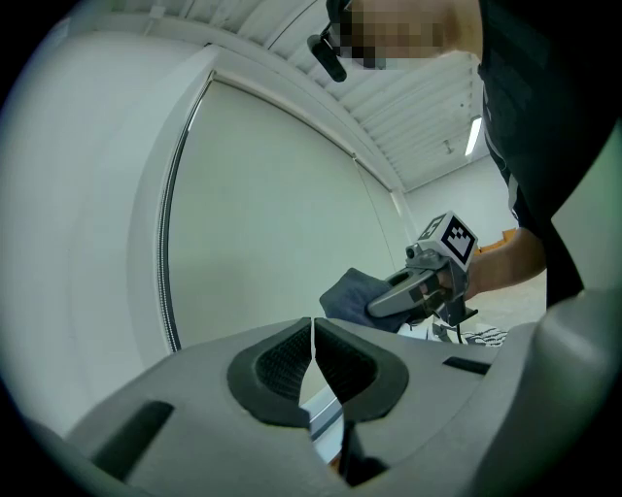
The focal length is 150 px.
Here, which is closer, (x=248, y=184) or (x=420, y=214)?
(x=248, y=184)

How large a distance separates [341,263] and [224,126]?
3.264 ft

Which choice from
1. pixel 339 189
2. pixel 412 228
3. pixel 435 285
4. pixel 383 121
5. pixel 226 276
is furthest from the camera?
pixel 412 228

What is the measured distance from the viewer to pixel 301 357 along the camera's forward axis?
8.8 cm

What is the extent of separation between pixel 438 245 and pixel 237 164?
0.742 m

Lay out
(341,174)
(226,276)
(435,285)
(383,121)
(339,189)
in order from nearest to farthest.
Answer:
(435,285) < (226,276) < (339,189) < (341,174) < (383,121)

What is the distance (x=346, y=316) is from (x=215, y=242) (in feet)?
1.445

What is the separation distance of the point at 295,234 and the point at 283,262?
159 mm

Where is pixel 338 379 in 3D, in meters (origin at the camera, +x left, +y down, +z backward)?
(-0.018, 0.087, -0.075)

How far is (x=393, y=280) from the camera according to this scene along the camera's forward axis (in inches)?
9.27

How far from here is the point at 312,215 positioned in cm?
79.7

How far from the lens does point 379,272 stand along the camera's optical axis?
1130mm

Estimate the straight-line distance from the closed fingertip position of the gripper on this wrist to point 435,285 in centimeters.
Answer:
17.3

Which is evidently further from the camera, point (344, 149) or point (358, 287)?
point (344, 149)

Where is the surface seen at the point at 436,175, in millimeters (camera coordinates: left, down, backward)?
(-3336, -1876, -2952)

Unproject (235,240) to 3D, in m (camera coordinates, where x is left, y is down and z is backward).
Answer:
(0.257, -0.019, -0.471)

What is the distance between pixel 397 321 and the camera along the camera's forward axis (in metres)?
0.178

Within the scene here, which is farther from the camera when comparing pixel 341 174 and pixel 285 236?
pixel 341 174

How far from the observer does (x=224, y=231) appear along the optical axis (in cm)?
45.3

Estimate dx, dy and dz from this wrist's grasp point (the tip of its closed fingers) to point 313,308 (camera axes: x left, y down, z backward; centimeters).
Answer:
(-0.3, 21.0, -48.1)

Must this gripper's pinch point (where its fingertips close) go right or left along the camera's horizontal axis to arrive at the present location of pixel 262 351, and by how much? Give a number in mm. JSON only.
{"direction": "left", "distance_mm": 31}

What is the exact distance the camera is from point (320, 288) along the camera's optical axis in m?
0.654

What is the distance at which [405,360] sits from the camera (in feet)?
0.162

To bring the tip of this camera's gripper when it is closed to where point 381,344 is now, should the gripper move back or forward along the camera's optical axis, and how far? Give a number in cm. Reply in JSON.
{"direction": "back", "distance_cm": 4.4}

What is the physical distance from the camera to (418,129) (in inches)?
71.78

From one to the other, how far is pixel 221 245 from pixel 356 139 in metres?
2.343

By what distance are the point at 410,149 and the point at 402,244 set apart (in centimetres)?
206.0
